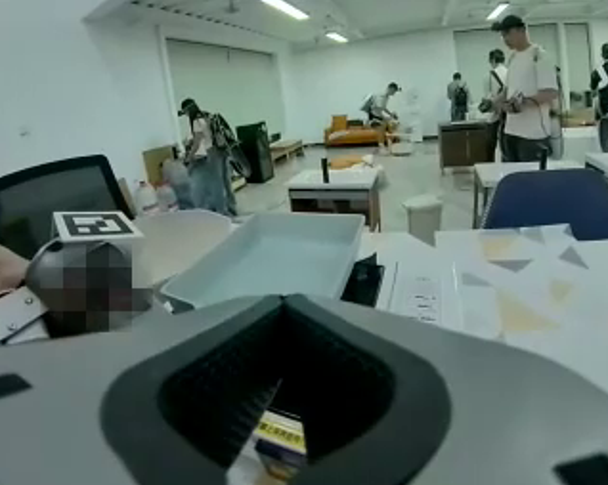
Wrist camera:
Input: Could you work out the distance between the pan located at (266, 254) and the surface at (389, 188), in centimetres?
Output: Just about 336.8 cm.
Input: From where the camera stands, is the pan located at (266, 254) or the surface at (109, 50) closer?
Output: The pan located at (266, 254) is nearer the lens.
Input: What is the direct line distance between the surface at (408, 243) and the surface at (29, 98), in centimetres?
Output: About 325.2 cm, straight-line.
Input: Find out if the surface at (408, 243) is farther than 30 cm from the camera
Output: yes
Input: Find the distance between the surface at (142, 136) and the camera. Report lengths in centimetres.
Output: Maybe 299.2 cm.
